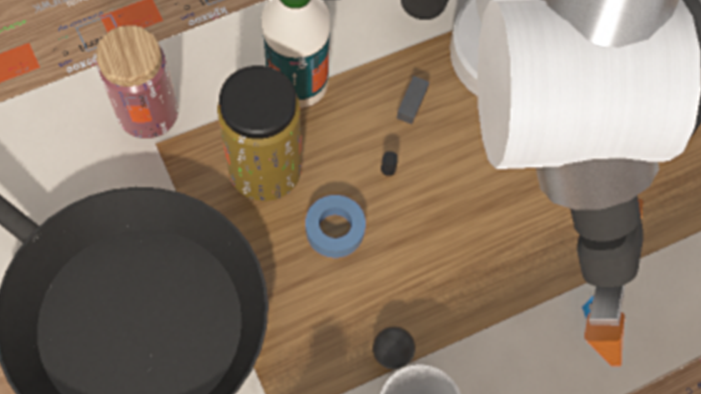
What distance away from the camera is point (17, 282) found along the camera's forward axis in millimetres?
898

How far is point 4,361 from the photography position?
859mm

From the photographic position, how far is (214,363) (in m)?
0.904

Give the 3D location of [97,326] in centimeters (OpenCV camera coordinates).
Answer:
(-23.3, 12.0, 91.4)

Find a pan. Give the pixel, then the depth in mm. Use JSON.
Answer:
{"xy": [117, 306], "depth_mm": 922}

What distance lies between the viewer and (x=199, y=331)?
0.916 m

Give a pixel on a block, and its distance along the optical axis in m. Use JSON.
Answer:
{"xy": [413, 101], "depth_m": 1.007}

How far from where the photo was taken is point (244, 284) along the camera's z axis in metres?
0.919

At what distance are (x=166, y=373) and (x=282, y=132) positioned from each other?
0.245 meters

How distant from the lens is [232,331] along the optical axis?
917mm

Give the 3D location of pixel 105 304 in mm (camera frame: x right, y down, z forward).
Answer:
(-227, 101, 923)

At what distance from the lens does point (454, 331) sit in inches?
36.53

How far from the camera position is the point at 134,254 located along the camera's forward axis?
94.3 centimetres

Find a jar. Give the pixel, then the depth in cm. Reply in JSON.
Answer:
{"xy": [137, 80], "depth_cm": 89.5}
